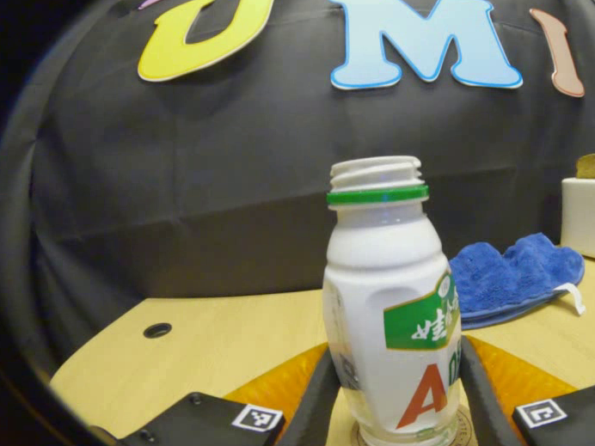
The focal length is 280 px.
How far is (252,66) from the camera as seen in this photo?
40.8cm

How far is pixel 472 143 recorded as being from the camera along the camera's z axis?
0.37 meters

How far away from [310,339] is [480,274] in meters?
0.25

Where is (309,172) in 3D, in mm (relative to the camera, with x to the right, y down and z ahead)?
(17, -86, 412)

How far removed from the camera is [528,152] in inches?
13.90

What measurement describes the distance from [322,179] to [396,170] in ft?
1.08

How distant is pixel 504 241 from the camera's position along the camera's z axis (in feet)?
1.29

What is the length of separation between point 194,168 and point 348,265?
0.43 m

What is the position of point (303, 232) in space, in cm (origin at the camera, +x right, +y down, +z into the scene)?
(1.0, 1.7, 44.3)

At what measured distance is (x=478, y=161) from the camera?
370mm

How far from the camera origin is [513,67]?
1.063 ft

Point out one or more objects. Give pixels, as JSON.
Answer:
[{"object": "uncapped water bottle", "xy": [393, 312]}]

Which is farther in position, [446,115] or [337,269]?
[446,115]

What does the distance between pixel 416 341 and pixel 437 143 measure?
39.2cm

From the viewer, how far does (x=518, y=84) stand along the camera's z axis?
0.32 meters

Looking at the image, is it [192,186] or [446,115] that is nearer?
[446,115]

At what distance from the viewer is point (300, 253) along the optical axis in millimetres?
456

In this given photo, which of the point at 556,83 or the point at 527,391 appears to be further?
the point at 556,83
